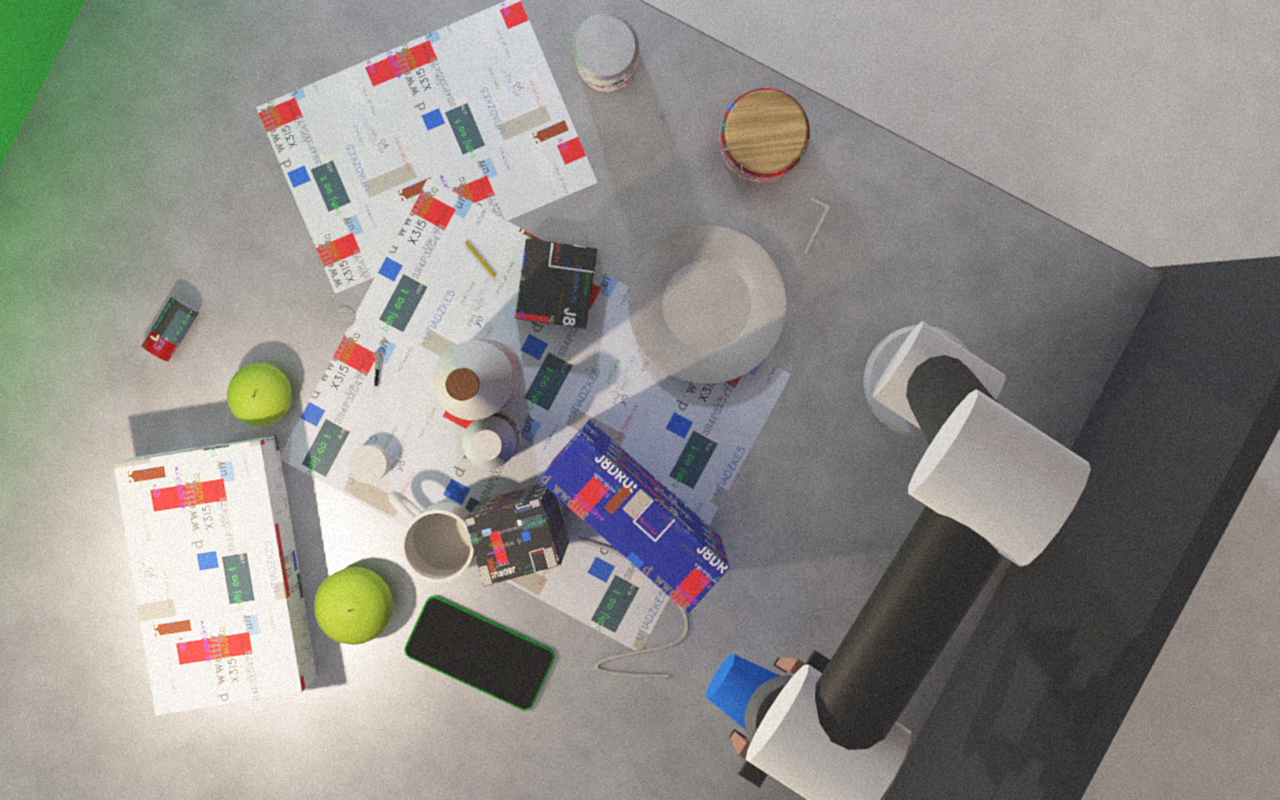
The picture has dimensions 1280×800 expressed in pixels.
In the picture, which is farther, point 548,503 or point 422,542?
point 422,542

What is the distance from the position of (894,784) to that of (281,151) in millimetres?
920

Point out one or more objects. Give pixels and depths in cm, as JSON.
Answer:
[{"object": "jar", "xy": [764, 135], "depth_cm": 216.3}, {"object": "bottle", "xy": [477, 378], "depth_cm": 199.8}]

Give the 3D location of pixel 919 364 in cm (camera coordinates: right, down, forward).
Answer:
(26.5, -3.4, 208.5)

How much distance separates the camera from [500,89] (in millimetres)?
2282

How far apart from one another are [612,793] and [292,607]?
39.1 cm

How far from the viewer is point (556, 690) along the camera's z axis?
2.307 metres

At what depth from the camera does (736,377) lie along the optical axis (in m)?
2.278

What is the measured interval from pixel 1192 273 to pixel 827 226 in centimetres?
37.4

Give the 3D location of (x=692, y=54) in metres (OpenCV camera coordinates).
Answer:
(0.054, -0.359, 2.279)

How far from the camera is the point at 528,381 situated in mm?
2294

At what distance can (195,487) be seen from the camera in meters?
2.201

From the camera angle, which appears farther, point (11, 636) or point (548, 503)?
point (11, 636)

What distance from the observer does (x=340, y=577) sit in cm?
224.5

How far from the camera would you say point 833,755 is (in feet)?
5.461

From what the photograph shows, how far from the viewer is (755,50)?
2914 millimetres

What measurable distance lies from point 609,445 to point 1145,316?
22.61 inches
